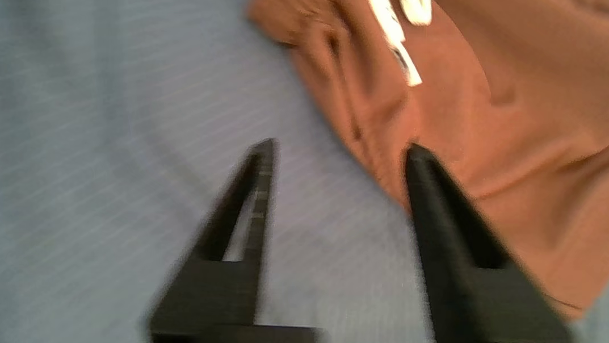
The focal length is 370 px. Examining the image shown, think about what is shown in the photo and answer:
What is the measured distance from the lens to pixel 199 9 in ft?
0.721

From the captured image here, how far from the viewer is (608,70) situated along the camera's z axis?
29.8 centimetres

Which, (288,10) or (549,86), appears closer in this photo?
(288,10)

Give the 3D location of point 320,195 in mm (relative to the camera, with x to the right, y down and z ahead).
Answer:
(10, 15, 233)

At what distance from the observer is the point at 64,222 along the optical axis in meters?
0.174

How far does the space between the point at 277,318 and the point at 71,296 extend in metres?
0.105

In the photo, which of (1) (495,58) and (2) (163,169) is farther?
(1) (495,58)

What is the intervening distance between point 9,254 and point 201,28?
0.491 ft

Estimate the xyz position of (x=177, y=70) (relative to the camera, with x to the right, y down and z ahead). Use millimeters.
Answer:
(-72, -57, 209)

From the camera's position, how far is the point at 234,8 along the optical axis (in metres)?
0.227

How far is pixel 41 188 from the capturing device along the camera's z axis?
0.172 m

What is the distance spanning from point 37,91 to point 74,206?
0.187 ft

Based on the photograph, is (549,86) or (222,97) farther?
(549,86)

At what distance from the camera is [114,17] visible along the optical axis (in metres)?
0.202

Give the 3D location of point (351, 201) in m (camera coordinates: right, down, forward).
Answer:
(0.030, 0.020, 0.241)

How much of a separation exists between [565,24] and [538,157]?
0.354ft

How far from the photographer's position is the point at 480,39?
0.943ft

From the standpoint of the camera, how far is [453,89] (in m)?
0.260

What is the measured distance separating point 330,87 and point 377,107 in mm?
32

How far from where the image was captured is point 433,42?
26.6 cm

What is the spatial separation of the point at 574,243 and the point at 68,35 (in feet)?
1.228
